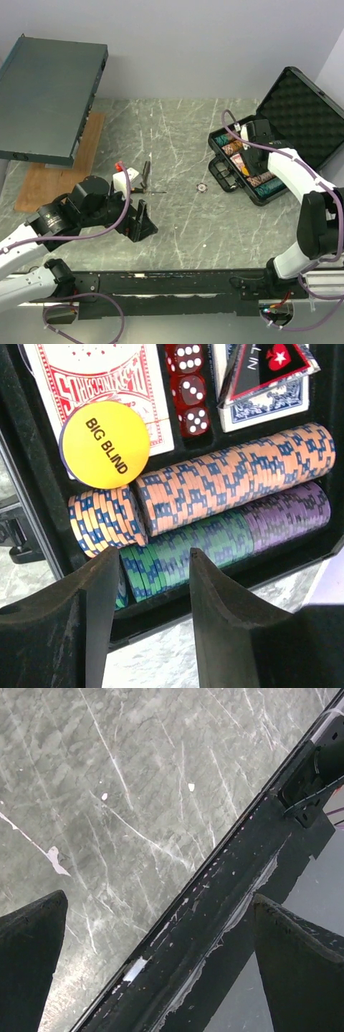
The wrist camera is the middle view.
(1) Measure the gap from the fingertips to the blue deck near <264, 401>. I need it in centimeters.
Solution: 12.7 centimeters
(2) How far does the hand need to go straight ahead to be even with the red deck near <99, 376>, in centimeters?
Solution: 7.4 centimeters
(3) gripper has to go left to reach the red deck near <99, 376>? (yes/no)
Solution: yes
